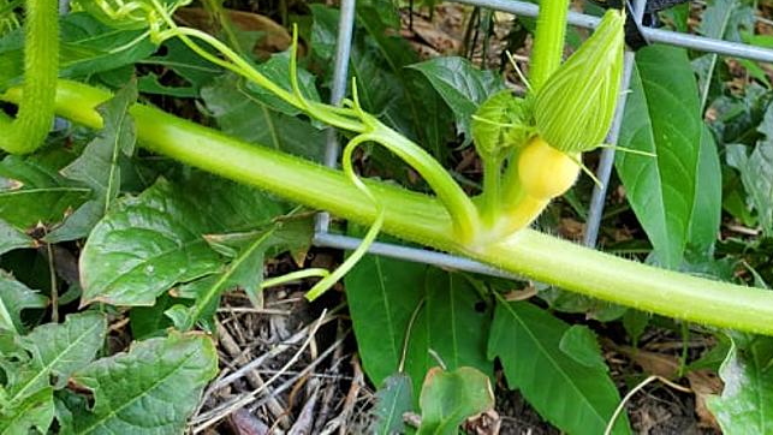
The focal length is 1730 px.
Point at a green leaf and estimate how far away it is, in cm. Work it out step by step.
Location: (673, 161)
Opposite edges: (654, 46), (683, 264)
Apparent size = sqrt((683 - 654)^2 + (264 - 46)^2) = 220 px
True size: about 8.4 cm
Distance = focal length * true size / apparent size = 1730 * 8.4 / 220 = 66.1 cm
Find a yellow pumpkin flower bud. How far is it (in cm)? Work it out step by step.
Location: (584, 90)
Opposite edges: (558, 149), (619, 12)
Apparent size = sqrt((619 - 558)^2 + (149 - 12)^2) = 150 px
True size: about 4.6 cm
Distance = focal length * true size / apparent size = 1730 * 4.6 / 150 = 53.1 cm
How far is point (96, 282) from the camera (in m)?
0.58
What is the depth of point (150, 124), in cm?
60.6
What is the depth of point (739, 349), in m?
0.63
